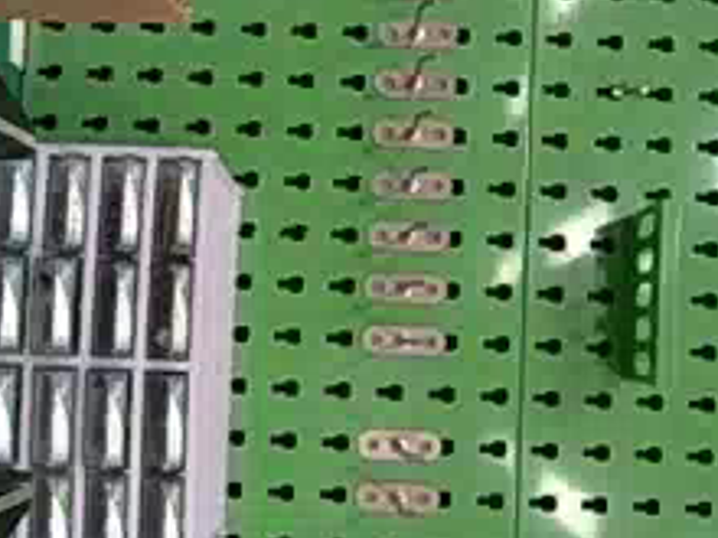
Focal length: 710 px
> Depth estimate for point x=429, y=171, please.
67.9 centimeters
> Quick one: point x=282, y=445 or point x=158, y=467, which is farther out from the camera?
point x=282, y=445
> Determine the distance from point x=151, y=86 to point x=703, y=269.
55.3 centimeters
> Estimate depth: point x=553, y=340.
68.2 centimeters
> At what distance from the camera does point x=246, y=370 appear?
65.7 centimeters
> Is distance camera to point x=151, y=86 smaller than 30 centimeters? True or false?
false
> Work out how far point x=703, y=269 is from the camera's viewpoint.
67.3 centimeters
